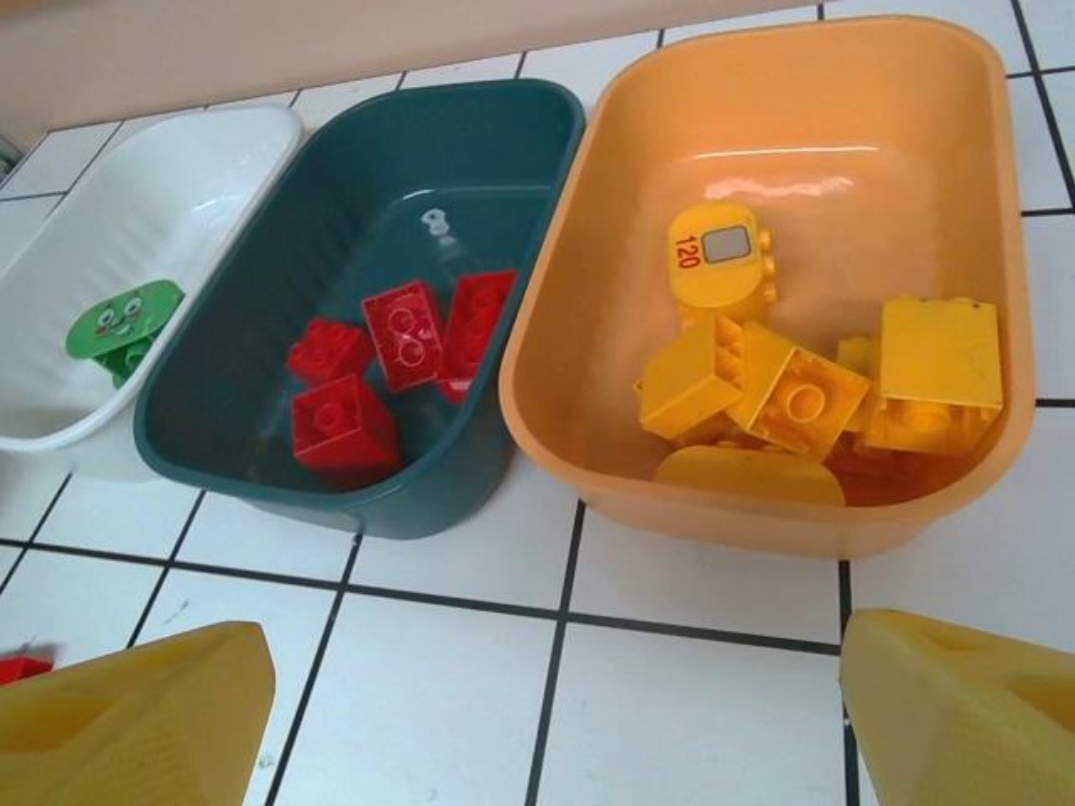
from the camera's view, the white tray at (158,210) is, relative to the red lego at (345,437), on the left.
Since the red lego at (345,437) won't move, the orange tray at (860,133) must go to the left in the image to meet it.
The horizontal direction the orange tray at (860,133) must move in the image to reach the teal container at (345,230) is left.
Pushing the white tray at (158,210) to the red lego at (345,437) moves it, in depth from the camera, closer
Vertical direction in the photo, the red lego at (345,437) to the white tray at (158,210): up.
